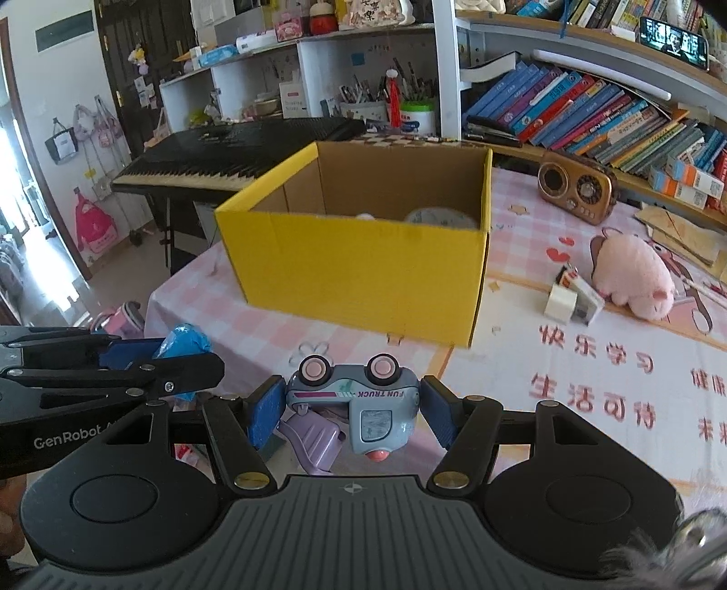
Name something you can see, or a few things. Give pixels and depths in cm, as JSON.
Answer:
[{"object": "upside-down toy truck", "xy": [359, 400], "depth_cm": 12.4}]

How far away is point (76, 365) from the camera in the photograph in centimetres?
13.6

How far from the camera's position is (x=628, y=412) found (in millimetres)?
209

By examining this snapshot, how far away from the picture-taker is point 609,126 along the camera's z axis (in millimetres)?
478

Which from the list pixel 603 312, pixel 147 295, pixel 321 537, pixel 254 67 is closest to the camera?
pixel 321 537

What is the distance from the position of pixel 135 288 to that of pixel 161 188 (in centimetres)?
123.2

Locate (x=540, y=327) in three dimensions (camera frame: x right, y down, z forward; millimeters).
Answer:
(185, 25, 295)

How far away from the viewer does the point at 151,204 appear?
219.2 cm

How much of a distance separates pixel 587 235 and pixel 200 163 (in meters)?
0.90

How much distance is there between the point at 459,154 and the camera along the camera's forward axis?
0.37 m

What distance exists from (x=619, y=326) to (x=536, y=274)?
119 millimetres

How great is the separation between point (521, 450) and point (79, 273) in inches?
110.56

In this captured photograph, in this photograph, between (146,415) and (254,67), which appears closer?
(146,415)

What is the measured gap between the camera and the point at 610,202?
1.274ft

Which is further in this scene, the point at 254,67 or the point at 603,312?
the point at 254,67

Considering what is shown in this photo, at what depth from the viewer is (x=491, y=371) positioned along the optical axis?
269 mm

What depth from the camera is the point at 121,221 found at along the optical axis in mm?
2061

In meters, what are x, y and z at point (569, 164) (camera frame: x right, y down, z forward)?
(0.339, -0.213, 0.417)
